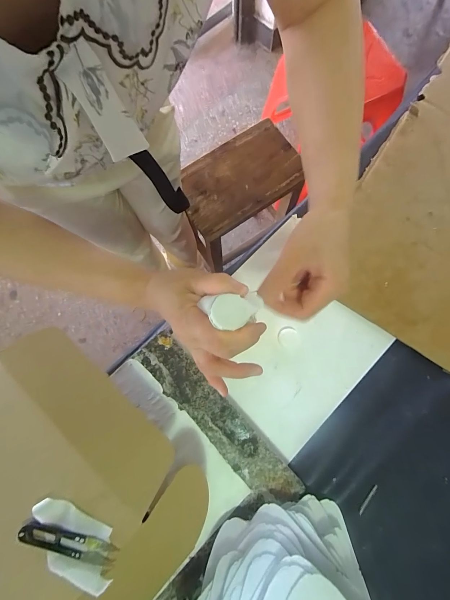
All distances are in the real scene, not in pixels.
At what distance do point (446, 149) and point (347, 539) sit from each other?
0.657 metres

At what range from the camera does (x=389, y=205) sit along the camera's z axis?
1.592 ft

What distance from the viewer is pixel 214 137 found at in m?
1.367

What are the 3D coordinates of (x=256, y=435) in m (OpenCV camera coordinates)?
(0.046, 0.193, 0.403)

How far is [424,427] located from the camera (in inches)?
16.88

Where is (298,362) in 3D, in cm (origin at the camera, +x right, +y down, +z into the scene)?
(11.5, 9.9, 44.4)

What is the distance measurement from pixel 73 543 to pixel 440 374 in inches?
21.31

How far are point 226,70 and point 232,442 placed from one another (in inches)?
67.47

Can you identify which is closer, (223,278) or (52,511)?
(223,278)

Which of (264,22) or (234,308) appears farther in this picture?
(264,22)

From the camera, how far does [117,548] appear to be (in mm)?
302

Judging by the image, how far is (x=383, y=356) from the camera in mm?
454

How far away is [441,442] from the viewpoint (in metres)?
0.428

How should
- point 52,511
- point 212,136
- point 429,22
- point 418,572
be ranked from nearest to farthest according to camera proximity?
point 52,511, point 418,572, point 212,136, point 429,22

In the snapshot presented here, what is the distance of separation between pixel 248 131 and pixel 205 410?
73.3cm

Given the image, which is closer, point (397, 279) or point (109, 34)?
point (109, 34)

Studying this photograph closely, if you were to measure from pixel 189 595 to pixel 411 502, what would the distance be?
0.334 m

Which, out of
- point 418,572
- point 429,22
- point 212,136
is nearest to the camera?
point 418,572

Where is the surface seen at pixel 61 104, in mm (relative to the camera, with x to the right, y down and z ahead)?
(-109, -130, 188)

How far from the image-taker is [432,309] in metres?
0.449

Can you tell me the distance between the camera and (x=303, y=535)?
335 millimetres

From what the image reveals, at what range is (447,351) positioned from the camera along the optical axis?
1.409 ft

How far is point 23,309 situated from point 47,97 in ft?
4.430
